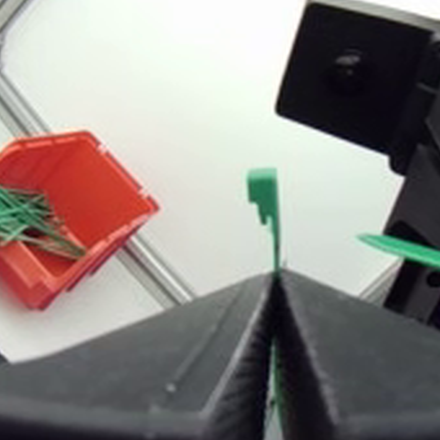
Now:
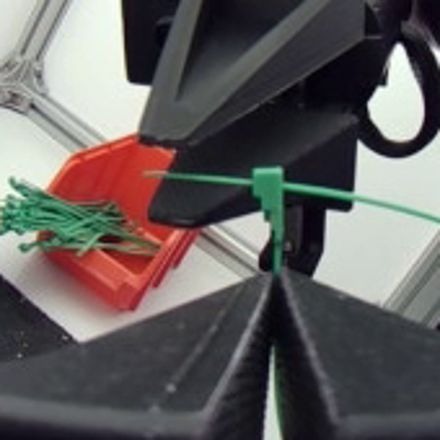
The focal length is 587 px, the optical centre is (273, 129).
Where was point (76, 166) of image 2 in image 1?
[16, 152]
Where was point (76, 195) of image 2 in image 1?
[9, 181]
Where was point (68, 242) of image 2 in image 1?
out of view
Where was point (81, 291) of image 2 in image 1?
out of view
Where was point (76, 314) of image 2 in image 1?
out of view
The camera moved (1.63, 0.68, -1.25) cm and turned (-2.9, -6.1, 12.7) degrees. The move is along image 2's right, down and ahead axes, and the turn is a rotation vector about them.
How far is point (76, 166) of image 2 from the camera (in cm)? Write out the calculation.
Same point in image 1: (16, 152)
Lens distortion: too large to triangulate
Depth by eye ≈ 61.1 cm
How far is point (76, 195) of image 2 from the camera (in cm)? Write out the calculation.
Same point in image 1: (9, 181)
Lens distortion: too large to triangulate
Depth by eye ≈ 64.7 cm
